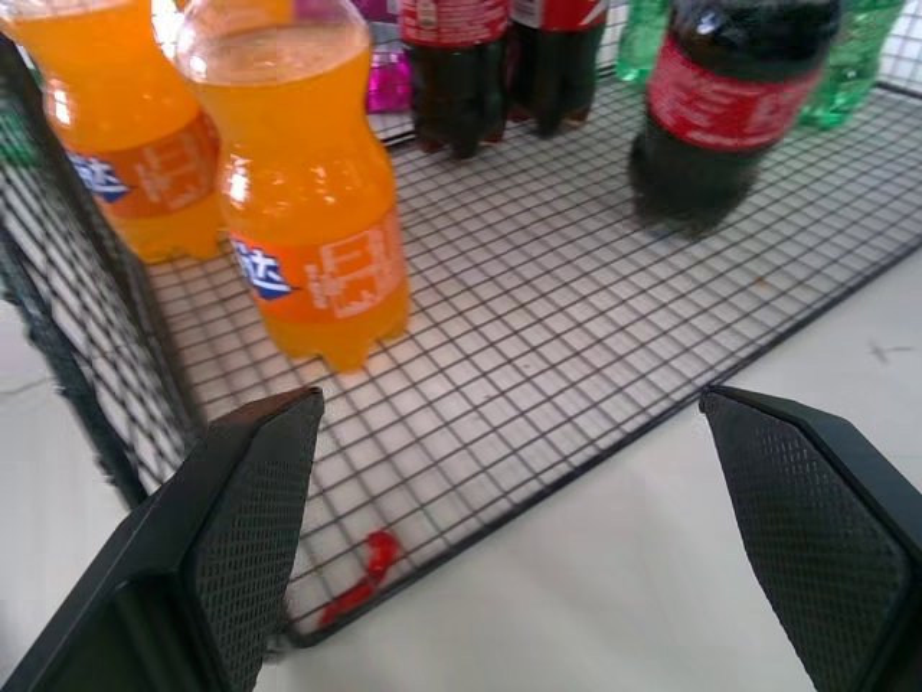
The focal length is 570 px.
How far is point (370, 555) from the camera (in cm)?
18.4
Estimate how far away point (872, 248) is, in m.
0.278
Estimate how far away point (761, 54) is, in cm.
21.0
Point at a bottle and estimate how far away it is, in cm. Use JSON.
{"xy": [277, 68], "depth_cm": 15.8}
